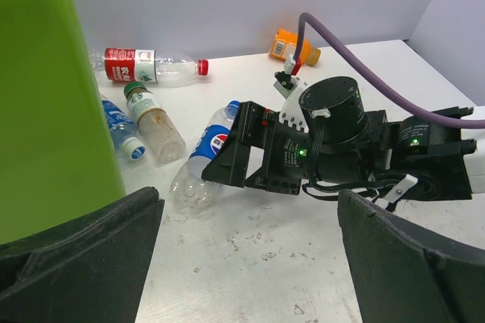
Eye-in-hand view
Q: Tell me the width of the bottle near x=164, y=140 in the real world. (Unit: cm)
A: 5.1 cm.
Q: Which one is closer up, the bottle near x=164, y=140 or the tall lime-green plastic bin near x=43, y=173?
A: The tall lime-green plastic bin.
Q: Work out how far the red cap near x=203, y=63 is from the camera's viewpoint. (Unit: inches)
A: 24.1 in.
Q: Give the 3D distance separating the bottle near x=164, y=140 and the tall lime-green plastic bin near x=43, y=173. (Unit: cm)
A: 20.7 cm.
